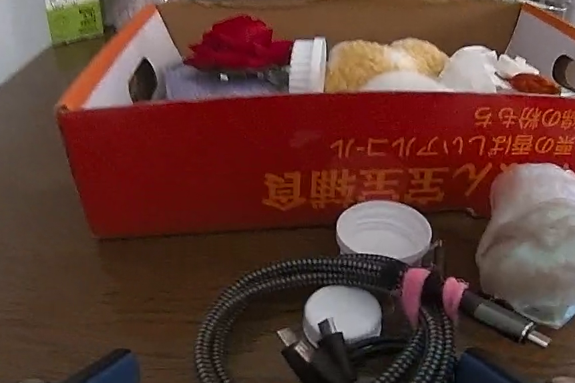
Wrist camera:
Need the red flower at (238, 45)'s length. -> At full length, the red flower at (238, 45) measures close to 61mm.
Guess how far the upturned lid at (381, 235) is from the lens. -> The upturned lid at (381, 235) is at a depth of 213mm.
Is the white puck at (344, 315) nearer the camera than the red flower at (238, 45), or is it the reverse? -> Out of the white puck at (344, 315) and the red flower at (238, 45), closest to the camera is the white puck.
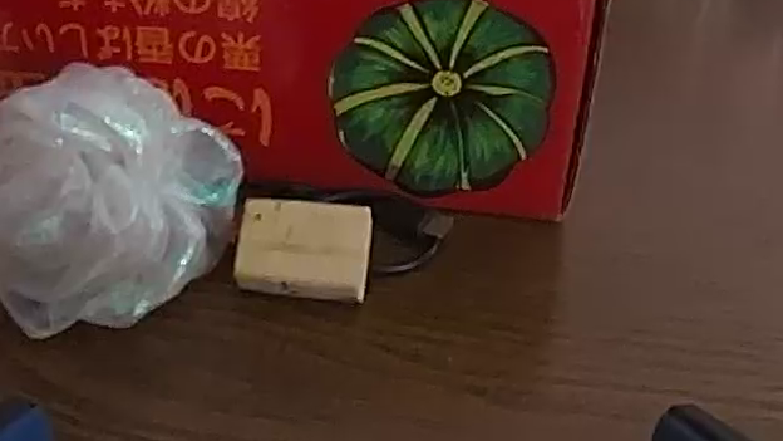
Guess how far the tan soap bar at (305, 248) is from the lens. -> The tan soap bar at (305, 248) is at a depth of 228mm.
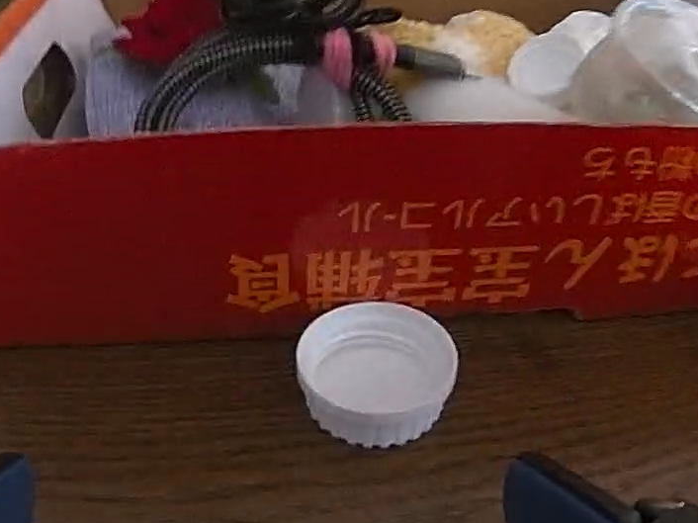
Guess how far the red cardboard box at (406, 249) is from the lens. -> The red cardboard box at (406, 249) is at a depth of 195mm.
